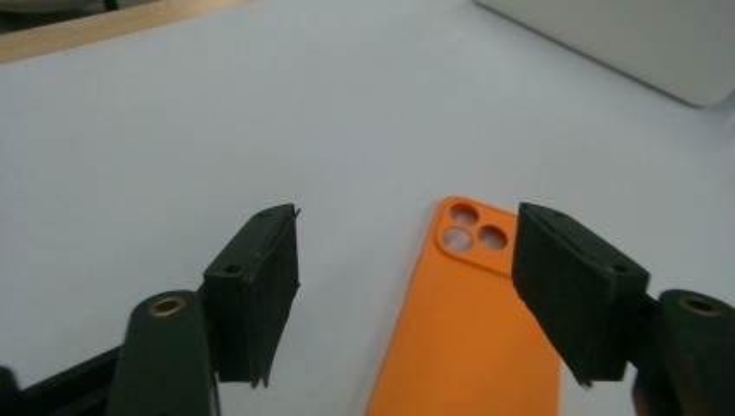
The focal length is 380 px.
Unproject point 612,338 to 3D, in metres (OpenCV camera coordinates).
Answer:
(0.047, 0.025, 0.071)

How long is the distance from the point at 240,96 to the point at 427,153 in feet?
0.491

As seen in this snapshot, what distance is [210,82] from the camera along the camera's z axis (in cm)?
29.6

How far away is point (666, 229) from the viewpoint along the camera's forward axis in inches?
9.34

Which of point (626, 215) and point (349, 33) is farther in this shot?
point (349, 33)

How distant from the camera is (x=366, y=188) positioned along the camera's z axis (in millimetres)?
240

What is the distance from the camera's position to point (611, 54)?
348 millimetres

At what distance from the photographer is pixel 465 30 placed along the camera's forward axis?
383 mm

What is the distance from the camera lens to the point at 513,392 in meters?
0.162

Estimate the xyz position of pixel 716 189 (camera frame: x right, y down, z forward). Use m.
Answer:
(0.247, -0.013, 0.264)

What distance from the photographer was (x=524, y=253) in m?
0.099

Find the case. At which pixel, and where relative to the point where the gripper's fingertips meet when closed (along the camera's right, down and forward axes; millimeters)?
(472, 330), offset (40, 50, 64)

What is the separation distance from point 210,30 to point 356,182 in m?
0.226

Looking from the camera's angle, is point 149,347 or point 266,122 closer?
point 149,347

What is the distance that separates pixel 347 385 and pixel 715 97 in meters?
0.374

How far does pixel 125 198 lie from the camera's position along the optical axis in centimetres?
22.0

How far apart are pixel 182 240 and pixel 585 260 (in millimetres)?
195

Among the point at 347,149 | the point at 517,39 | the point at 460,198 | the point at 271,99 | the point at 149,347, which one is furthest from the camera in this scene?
the point at 517,39
